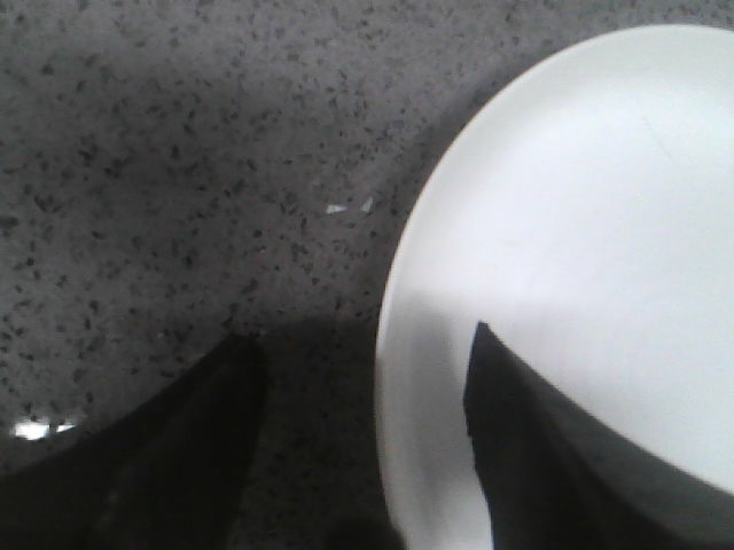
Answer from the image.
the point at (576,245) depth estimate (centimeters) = 15.4
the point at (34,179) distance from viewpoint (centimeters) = 12.5
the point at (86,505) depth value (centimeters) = 6.3
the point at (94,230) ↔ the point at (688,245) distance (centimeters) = 15.7
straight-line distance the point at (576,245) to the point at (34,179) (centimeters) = 13.4
